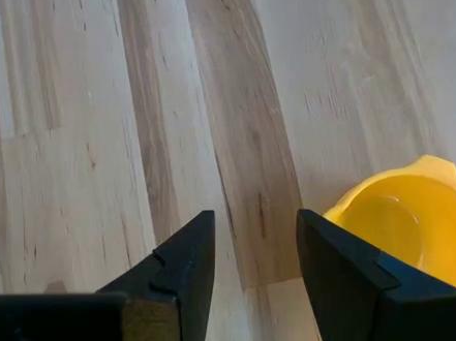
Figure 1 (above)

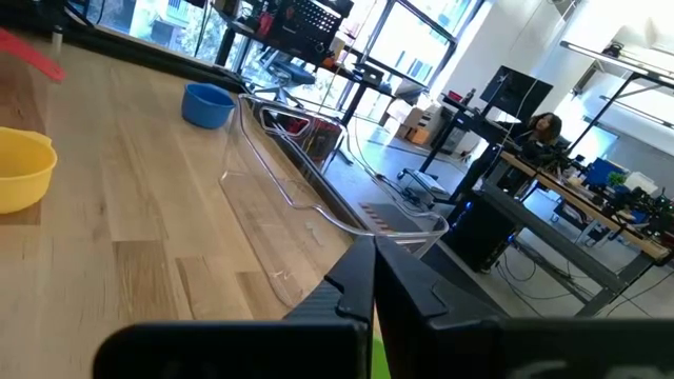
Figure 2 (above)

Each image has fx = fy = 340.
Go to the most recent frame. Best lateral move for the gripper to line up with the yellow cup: left.
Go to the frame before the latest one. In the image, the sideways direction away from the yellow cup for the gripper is left.
